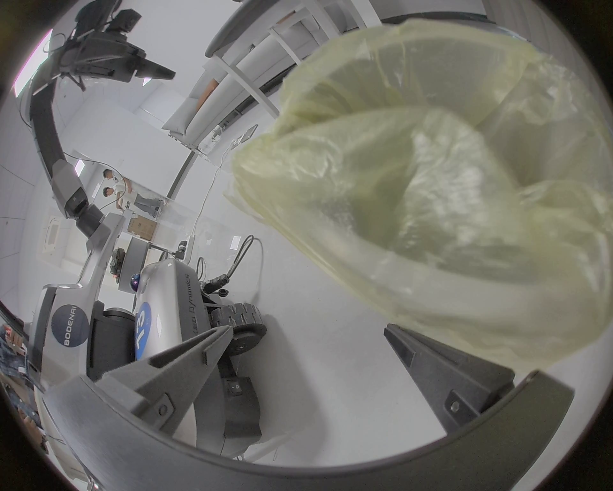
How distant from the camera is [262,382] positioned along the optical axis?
317 mm

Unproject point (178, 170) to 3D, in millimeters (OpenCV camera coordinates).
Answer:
(-2698, -1621, 2796)

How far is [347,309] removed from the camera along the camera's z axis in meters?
0.272

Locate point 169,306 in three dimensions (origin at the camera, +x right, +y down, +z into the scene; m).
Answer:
(-0.213, 0.094, 0.205)

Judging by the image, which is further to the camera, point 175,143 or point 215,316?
point 175,143

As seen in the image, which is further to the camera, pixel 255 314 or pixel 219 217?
pixel 219 217

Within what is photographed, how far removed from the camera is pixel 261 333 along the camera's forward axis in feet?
1.095

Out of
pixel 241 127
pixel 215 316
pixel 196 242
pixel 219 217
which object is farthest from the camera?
pixel 241 127

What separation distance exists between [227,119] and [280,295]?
252.0 cm

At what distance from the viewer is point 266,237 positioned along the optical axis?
0.464 meters

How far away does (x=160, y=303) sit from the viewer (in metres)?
0.208

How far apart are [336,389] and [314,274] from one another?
222 mm

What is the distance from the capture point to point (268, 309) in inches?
14.78

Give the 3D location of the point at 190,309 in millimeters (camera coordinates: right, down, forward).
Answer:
(-187, 102, 225)

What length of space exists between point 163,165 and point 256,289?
12.741 feet

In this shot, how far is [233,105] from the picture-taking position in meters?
1.258

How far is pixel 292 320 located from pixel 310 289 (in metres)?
0.078

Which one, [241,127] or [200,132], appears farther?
[200,132]

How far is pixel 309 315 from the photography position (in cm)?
31.0

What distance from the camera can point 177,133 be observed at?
5.615ft

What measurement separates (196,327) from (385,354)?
0.295 meters

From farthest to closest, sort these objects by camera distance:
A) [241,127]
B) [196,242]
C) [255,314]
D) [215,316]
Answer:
[241,127], [196,242], [255,314], [215,316]

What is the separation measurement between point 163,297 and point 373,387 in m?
0.374
